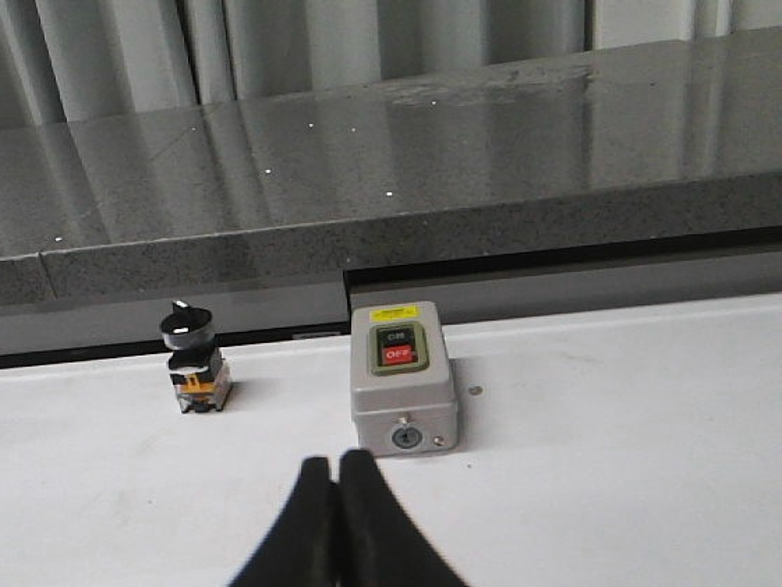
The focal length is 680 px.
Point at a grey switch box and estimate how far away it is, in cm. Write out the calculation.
Location: (403, 381)
Edges: (350, 381), (454, 376)
Size in pixels = sqrt((454 - 350)^2 + (381 - 376)^2) = 104 px
Physical size: about 5.8 cm
Distance from the camera = focal length * physical size / size in pixels = 680 * 5.8 / 104 = 37.9 cm
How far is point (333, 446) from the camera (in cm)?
41.3
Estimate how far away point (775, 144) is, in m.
0.499
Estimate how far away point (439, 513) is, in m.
0.351
